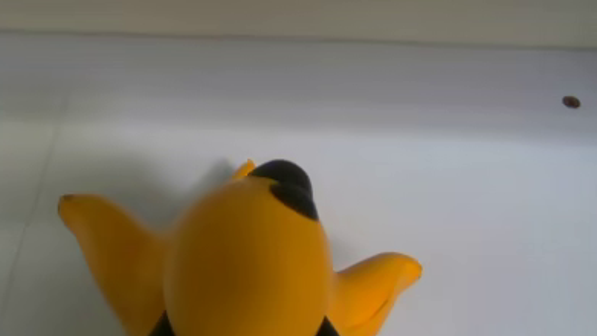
Input: Find the distance between the white shelf @ 529,234 and the camera. Measure in mm.
Output: That's 223 mm.
Input: Find the distance between pixel 8,327 and the camera. Measure in mm.
Output: That's 175 mm.
Input: Find the distance between pixel 562,42 and the camera. Measure in mm.
Output: That's 281 mm.
